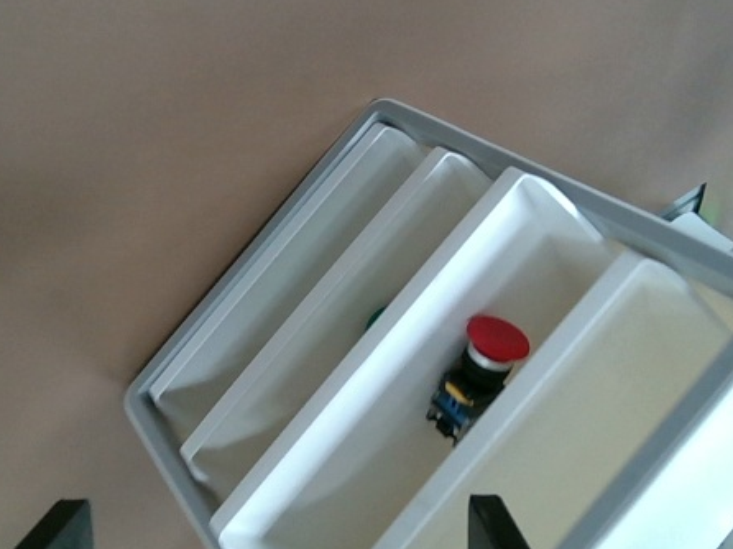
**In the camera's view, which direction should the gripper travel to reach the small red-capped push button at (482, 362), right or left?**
Right

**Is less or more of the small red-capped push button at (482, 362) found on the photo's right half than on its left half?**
More

